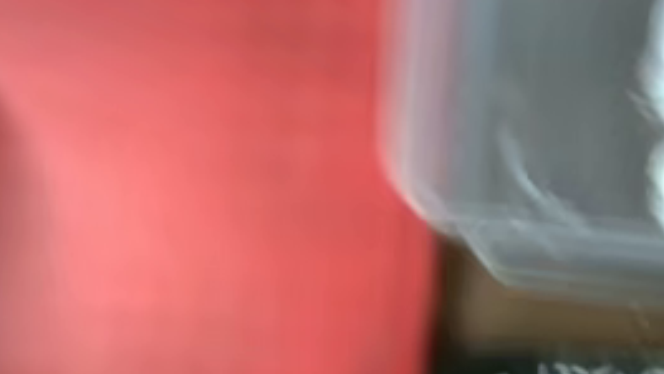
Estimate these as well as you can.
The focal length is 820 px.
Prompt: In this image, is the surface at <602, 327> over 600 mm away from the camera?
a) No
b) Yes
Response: a

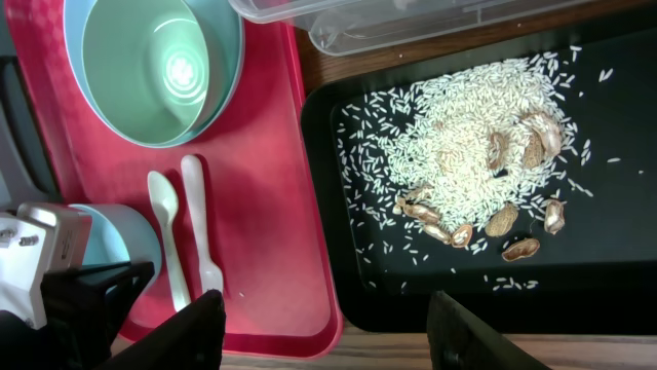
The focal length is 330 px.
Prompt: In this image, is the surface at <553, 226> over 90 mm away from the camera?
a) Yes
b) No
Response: a

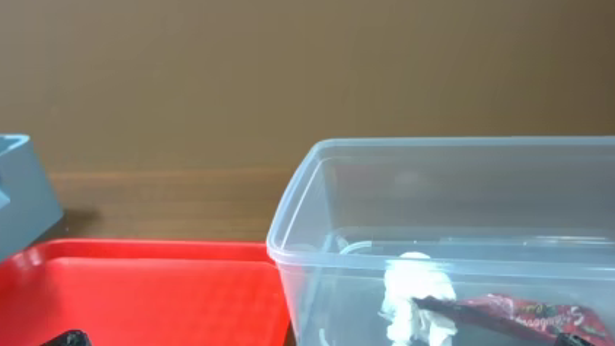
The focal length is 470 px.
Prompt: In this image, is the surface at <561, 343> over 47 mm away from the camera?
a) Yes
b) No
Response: a

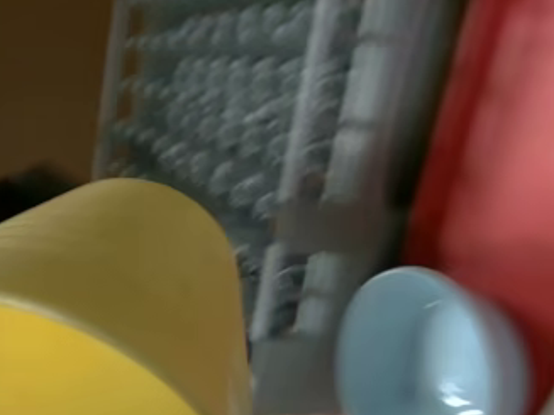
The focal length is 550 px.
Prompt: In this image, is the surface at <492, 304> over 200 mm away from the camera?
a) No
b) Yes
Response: b

